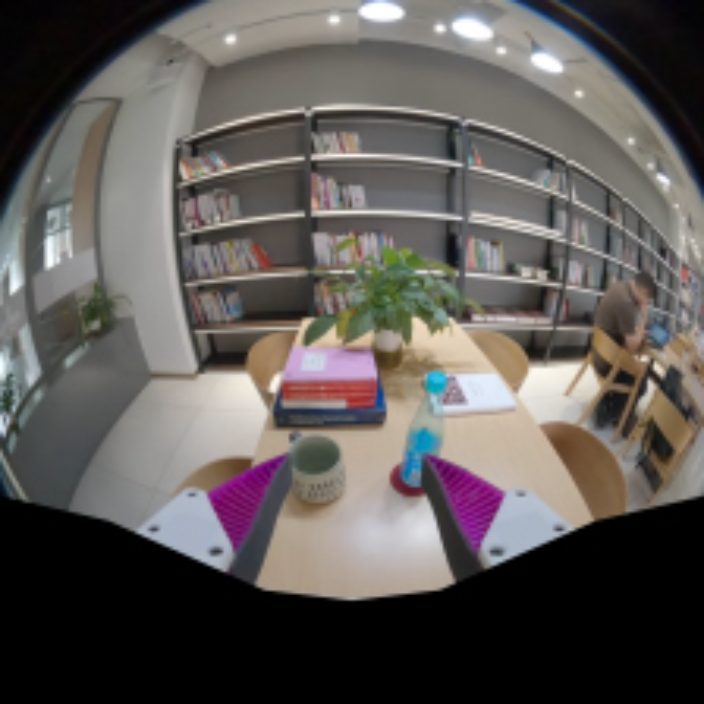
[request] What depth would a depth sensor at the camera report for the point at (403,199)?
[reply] 1.88 m
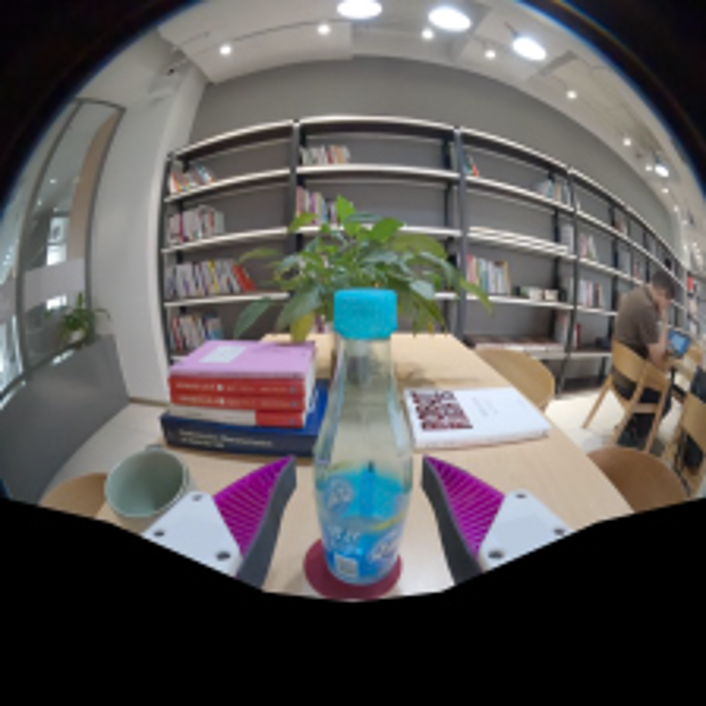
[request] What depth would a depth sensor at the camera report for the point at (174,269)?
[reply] 1.75 m
